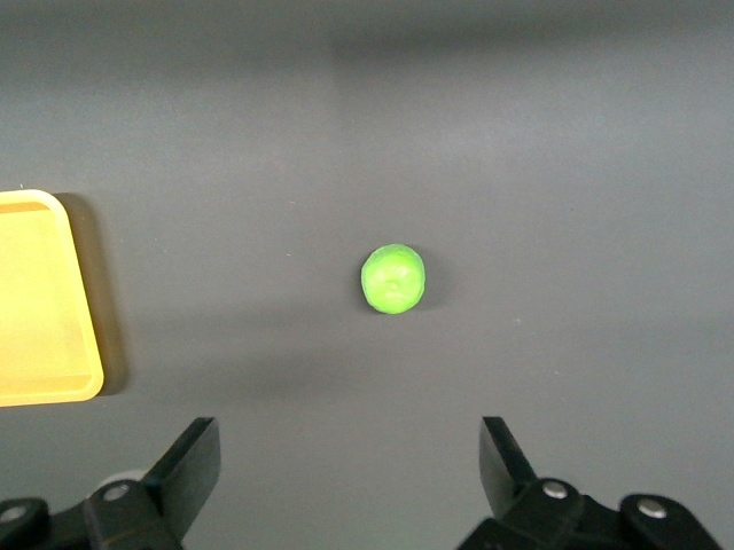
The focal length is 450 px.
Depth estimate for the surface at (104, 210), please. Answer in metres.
roughly 0.540 metres
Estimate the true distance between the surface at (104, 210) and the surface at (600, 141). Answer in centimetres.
roughly 59.6 centimetres
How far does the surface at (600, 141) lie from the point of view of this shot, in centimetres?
roughly 50.7 centimetres
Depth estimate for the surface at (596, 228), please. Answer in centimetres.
roughly 52.6 centimetres
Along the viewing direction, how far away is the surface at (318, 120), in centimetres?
roughly 51.2 centimetres
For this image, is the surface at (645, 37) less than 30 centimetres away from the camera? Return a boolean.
false
